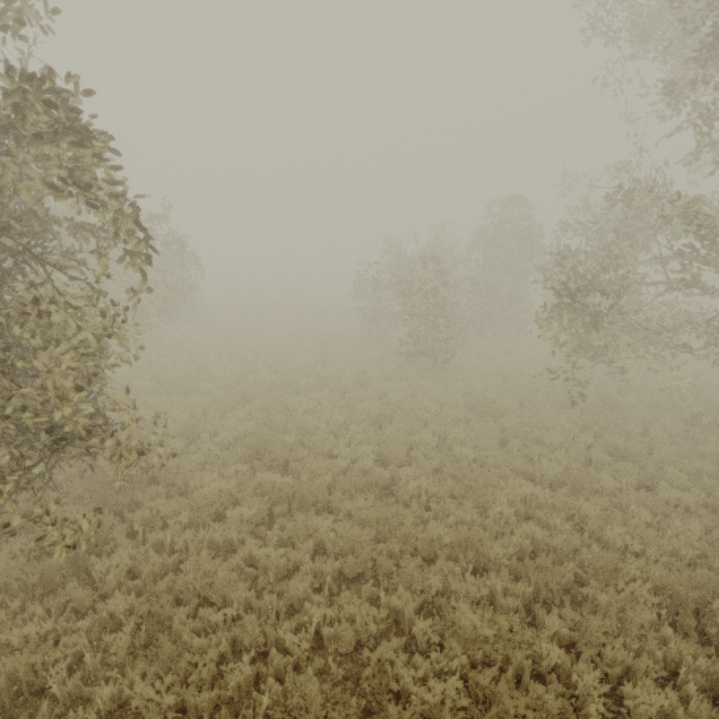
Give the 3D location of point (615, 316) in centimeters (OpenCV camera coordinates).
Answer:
(722, -119, 1247)

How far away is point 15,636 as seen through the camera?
458cm

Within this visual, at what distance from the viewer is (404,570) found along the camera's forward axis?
20.4ft

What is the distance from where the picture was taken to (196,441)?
414 inches

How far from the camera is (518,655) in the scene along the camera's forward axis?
5.16m

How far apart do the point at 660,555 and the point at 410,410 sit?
21.8 feet

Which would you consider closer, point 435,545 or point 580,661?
point 580,661

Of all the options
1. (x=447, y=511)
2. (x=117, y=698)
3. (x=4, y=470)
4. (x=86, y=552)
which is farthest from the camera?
(x=447, y=511)

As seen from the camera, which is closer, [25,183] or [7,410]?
[25,183]

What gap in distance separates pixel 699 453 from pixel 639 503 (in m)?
3.78

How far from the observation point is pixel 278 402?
12.7 meters

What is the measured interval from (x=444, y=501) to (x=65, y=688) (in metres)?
6.58

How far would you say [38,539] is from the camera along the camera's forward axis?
4.54m

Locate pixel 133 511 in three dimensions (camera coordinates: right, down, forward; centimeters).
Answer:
(-430, 289, 764)

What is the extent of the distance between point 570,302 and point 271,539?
8509 millimetres

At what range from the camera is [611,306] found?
37.1 ft

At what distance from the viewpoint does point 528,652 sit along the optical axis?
5.15 m

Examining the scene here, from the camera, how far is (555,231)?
53.4 feet

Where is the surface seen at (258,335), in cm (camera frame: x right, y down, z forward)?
(-514, -121, 2105)

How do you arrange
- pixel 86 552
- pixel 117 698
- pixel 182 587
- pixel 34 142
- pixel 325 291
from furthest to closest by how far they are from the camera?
pixel 325 291, pixel 86 552, pixel 182 587, pixel 117 698, pixel 34 142

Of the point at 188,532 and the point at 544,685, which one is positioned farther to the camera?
the point at 188,532

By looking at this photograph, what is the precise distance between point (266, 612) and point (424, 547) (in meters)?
2.67

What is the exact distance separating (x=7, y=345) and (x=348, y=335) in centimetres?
1730
